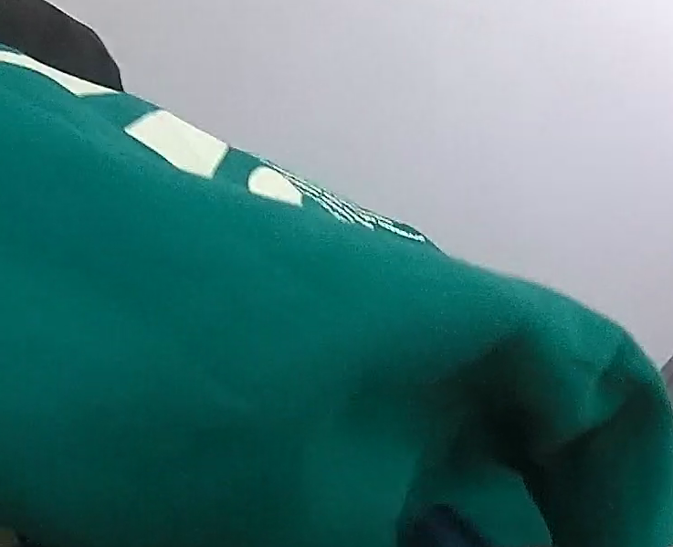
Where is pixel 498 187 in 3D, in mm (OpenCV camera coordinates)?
(391, -214, 1615)

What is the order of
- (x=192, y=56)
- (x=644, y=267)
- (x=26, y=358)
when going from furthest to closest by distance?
(x=644, y=267) → (x=192, y=56) → (x=26, y=358)

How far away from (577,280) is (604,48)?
0.60 meters

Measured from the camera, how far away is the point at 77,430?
3.66 inches

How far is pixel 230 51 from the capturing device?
1.45m

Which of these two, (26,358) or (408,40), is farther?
(408,40)

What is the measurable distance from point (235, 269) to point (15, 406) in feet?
0.13

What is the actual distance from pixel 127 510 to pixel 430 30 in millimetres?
1531

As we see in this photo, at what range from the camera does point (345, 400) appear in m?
0.11

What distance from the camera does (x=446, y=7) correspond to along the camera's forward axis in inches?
57.80

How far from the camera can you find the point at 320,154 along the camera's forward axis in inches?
60.88

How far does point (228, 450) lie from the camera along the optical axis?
0.10m

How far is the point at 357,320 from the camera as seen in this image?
0.11 metres

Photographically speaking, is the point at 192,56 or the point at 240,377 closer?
the point at 240,377

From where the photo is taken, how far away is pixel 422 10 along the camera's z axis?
1465 mm

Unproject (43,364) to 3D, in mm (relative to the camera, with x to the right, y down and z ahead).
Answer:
(-44, 13, 95)

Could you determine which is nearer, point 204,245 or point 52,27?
point 204,245

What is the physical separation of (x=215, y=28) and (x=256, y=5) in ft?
0.34

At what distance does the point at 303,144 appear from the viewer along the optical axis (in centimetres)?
153.4

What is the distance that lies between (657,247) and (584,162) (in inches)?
13.13

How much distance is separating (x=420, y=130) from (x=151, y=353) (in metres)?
1.51

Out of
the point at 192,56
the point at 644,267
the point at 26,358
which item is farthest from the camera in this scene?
the point at 644,267

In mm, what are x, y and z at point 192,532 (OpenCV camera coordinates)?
(-22, 40, 99)
